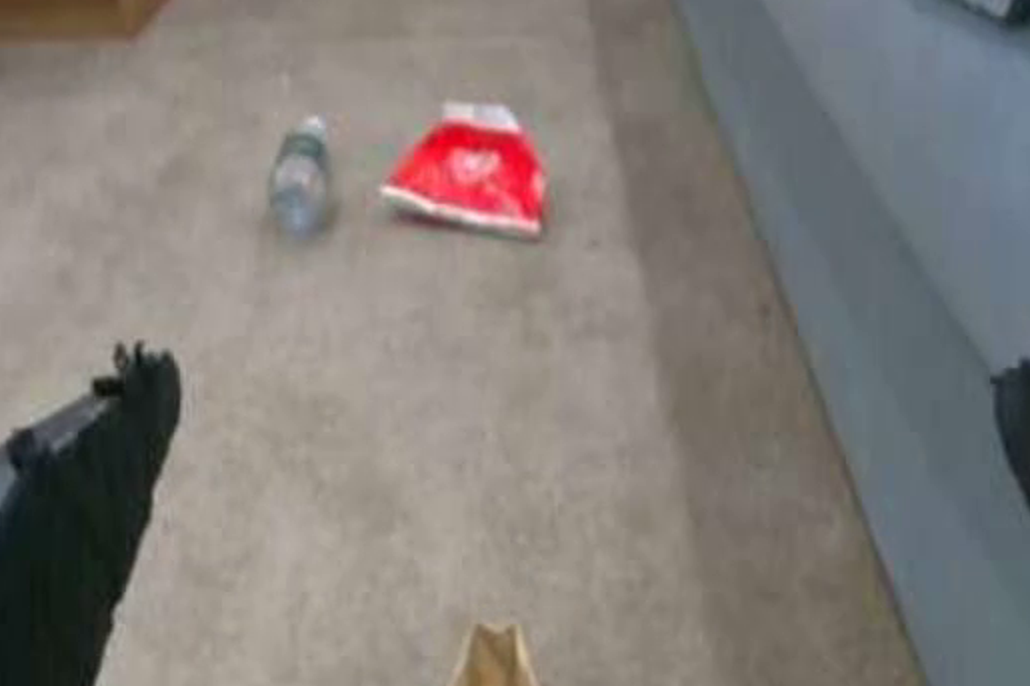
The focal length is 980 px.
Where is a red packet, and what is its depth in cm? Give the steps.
Position in the image: (473, 177)
Endpoints: (410, 152), (544, 179)
Apparent size = sqrt((544 - 410)^2 + (179 - 152)^2) = 137 px
Actual size ≈ 14.2 cm
Distance from the camera = focal length * actual size / apparent size = 980 * 14.2 / 137 = 101.6 cm
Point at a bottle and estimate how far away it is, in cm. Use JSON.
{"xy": [301, 181], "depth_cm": 96.1}
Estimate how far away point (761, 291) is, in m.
0.90
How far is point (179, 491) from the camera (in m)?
0.72
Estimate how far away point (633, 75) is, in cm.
129.3
